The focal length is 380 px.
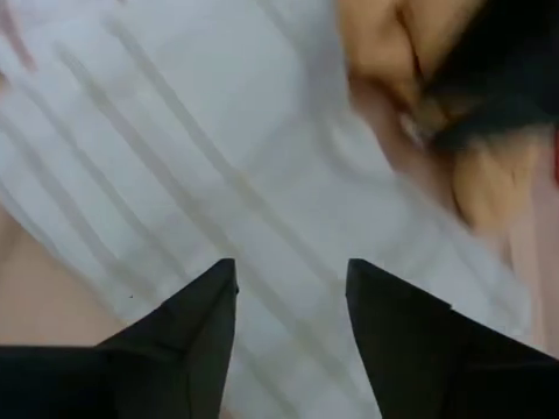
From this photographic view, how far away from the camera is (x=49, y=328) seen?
16.8 centimetres

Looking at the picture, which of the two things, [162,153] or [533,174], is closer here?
[162,153]

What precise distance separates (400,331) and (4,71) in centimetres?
23.8

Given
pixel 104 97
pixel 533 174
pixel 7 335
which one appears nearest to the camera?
pixel 7 335

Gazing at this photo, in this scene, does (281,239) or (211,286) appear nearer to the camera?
(211,286)

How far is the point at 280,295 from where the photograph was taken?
0.645 ft

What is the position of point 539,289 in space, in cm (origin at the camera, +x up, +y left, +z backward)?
(-4.7, -15.4, -23.5)

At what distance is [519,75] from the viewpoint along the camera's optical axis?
12.2 centimetres

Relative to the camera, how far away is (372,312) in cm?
8.9

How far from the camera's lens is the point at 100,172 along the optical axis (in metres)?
0.198

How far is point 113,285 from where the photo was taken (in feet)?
0.595

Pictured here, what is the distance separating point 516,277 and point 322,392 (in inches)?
5.45

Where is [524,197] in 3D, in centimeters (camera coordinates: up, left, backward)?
(0.8, -15.9, -25.8)

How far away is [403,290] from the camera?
0.279 feet

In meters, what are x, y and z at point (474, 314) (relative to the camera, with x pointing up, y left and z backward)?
(-0.058, -0.107, -0.216)

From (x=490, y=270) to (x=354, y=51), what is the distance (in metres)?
0.152

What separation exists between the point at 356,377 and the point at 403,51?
0.645 ft

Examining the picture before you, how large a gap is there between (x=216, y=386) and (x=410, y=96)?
0.751ft

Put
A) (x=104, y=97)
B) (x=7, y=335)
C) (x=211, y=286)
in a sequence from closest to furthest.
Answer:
(x=211, y=286), (x=7, y=335), (x=104, y=97)

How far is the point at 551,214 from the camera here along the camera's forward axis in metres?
0.257

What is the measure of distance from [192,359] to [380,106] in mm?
234

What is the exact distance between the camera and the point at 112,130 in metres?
0.203

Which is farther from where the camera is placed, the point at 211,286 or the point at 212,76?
the point at 212,76
